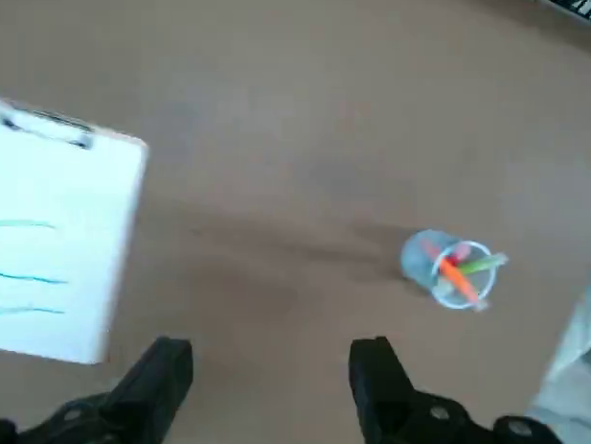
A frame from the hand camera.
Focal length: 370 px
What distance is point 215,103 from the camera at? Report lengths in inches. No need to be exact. 19 in
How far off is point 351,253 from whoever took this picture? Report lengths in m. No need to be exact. 0.54 m
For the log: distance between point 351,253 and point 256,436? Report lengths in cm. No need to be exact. 32 cm
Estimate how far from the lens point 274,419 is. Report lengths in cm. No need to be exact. 57 cm
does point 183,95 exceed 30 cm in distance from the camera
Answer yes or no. yes
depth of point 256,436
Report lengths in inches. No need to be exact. 22 in
